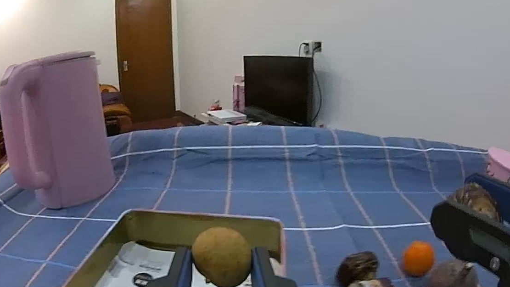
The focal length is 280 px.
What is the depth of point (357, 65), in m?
1.309
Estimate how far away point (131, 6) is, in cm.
346.4
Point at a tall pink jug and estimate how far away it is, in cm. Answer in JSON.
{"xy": [58, 155], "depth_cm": 33.4}
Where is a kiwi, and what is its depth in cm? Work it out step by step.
Location: (222, 253)
Edges: (193, 257), (250, 257)
Apparent size = 250 − 193 = 57 px
Actual size ≈ 2.3 cm
Distance from the camera = focal length × actual size ÷ apparent size = 280 × 2.3 ÷ 57 = 11.3 cm
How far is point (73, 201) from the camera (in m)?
0.360
